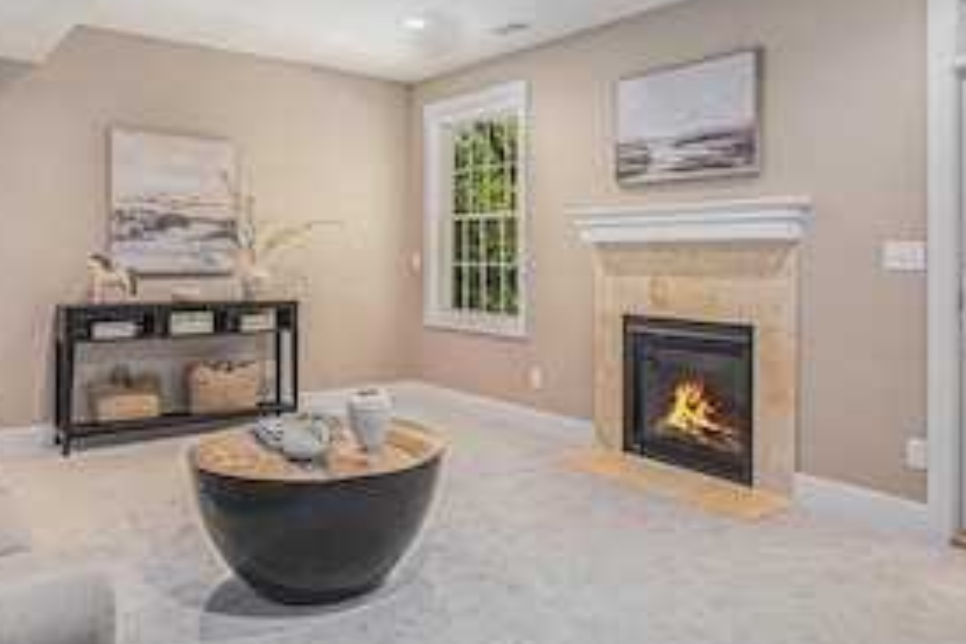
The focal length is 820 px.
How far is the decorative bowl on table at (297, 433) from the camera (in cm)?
274.4
